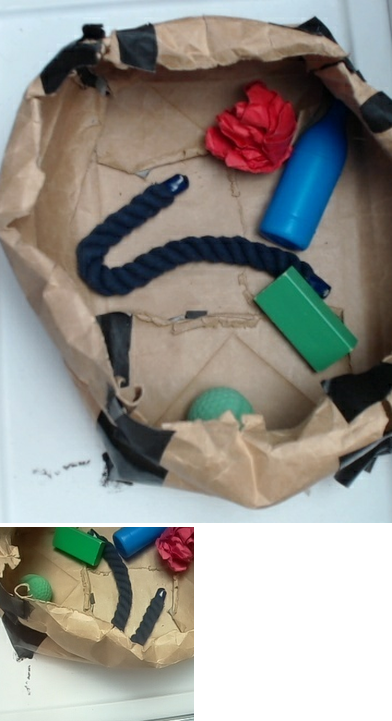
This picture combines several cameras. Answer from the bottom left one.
- How long is it, the green block at [79, 543]? Tell me briefly.
- Maybe 2.6 in.
- Jaw opening for the green block at [79, 543]? Tell me briefly.
- My estimate is 1.2 in.
- From the white lid at [130, 685], how far is the green block at [79, 543]? Tell me briefly.
- Around 7.3 in, point to point.
- Can you tell how far the white lid at [130, 685] is from the camera? Tell me briefly.
- 11.8 in from the camera.
